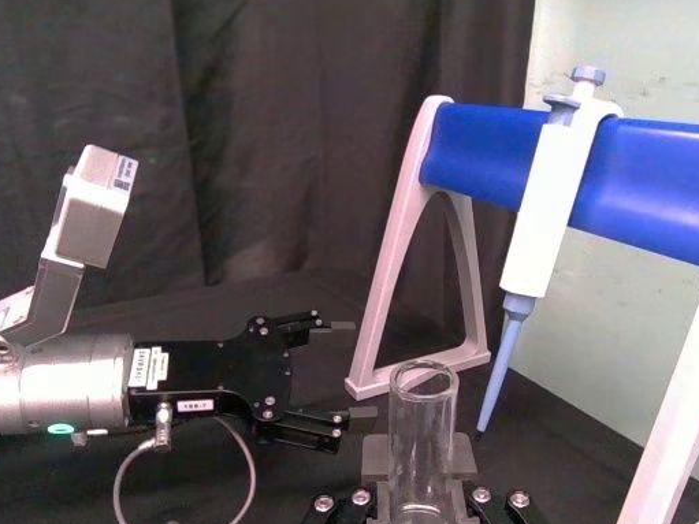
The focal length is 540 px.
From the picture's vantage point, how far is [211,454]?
43.6 cm

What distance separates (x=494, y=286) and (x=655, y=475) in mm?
648

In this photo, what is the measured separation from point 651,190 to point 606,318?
1.846 feet

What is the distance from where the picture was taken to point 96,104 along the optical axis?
63.9 centimetres

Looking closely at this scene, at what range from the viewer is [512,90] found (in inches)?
31.66

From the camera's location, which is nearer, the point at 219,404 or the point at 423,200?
the point at 219,404

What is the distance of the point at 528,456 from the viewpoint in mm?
444

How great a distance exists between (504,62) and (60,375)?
711mm

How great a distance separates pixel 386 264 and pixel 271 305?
27.8 cm

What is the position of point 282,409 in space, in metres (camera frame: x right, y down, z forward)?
(-0.041, 0.090, 0.329)

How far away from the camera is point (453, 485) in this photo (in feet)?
0.463

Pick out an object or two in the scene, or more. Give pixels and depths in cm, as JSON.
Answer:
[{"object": "test tube", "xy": [421, 430], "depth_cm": 13.7}]

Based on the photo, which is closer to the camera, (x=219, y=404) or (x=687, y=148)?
(x=687, y=148)

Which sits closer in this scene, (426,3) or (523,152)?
(523,152)

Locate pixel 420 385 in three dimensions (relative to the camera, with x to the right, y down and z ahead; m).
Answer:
(0.019, 0.033, 0.142)

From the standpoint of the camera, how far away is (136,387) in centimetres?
32.0

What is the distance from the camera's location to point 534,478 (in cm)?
41.9

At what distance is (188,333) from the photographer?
0.653m
